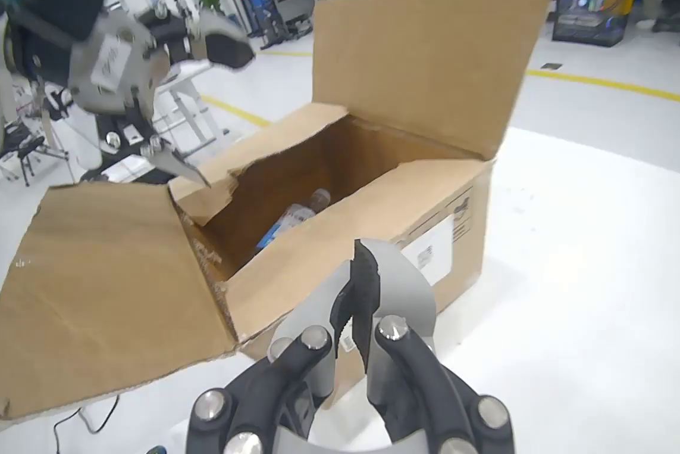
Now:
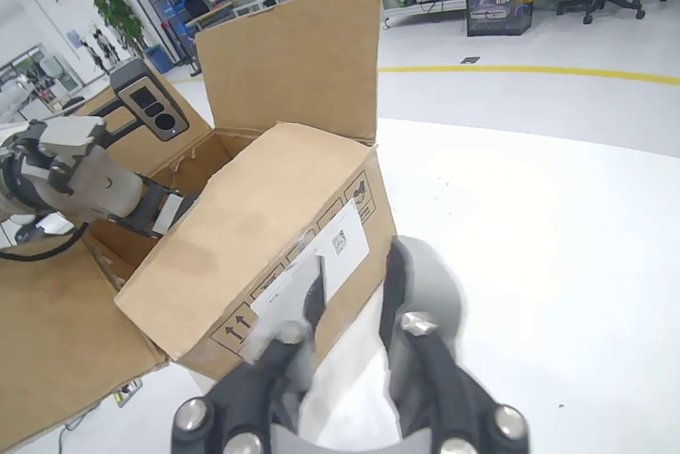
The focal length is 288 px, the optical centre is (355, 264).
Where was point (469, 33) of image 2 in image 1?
[554, 38]
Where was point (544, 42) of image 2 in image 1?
[635, 58]
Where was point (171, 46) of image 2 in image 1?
[245, 17]
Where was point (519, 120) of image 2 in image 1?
[596, 137]
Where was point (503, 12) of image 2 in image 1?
[594, 20]
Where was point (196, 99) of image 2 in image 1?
[263, 72]
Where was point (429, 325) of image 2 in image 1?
moved
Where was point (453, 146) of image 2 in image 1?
[541, 157]
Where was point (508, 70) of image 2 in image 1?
[591, 82]
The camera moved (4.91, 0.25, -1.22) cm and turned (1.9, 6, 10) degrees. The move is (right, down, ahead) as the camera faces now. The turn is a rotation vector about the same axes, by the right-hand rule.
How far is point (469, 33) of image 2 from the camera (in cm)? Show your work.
Same point in image 1: (554, 38)
Lens distortion: too large to triangulate
Depth by eye: about 233.3 cm
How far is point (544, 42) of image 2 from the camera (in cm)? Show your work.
Same point in image 1: (635, 58)
Lens distortion: too large to triangulate
Depth by eye: about 193.0 cm
